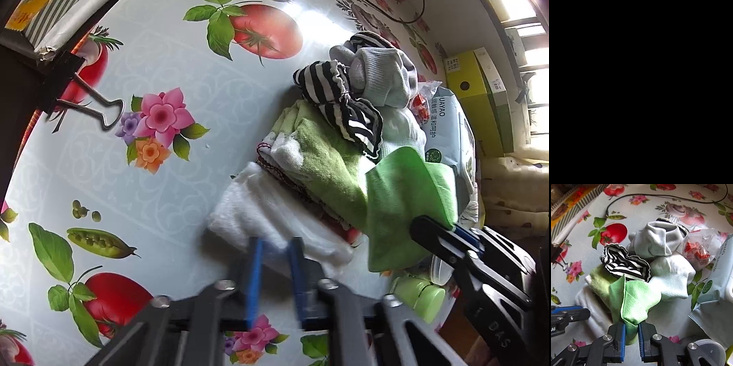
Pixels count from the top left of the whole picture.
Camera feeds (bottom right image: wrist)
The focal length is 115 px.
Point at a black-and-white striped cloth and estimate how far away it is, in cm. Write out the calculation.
Pixel: (627, 267)
Edges: (603, 252), (649, 280)
Size in pixels = √((649 − 603)² + (280 − 252)²) = 54 px
Real size ≈ 8.5 cm
Depth = focal length × real size / size in pixels = 115 × 8.5 / 54 = 18.1 cm
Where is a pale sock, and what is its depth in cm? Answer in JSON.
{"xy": [673, 274], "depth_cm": 15.1}
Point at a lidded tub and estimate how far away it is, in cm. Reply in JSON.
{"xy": [710, 349], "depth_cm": 9.3}
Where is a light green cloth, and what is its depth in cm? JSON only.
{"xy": [638, 300], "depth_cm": 11.9}
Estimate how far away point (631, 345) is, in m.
0.17
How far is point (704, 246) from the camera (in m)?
0.15
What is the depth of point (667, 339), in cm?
7.6
